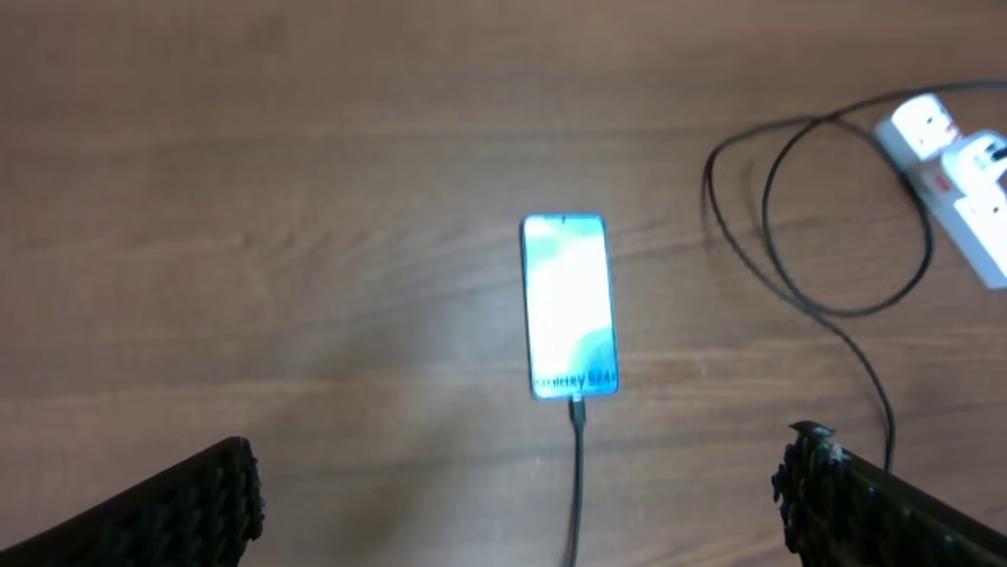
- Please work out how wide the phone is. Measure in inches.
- Around 3.0 inches.
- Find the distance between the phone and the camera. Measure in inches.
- Around 17.8 inches.
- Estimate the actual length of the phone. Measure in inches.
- Around 6.3 inches.
